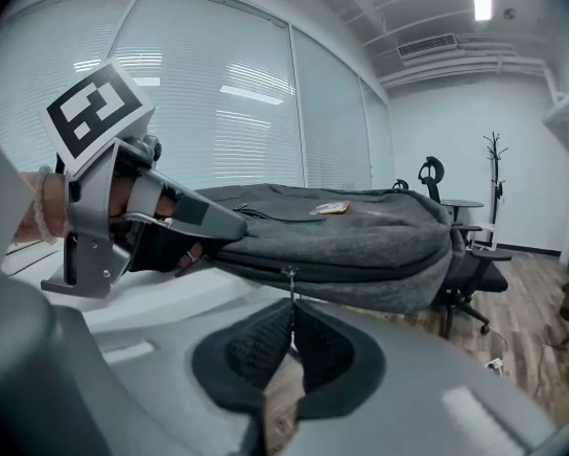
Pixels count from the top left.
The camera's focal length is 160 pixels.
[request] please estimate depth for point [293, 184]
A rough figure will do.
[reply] 955 mm
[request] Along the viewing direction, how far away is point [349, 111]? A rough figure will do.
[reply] 1270 mm
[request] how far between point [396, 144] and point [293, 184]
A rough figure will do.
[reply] 2510 mm
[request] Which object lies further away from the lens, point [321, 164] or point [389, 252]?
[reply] point [321, 164]
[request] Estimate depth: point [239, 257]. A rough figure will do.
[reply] 136 mm
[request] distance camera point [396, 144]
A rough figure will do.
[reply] 2150 mm
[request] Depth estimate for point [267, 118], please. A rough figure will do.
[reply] 781 mm
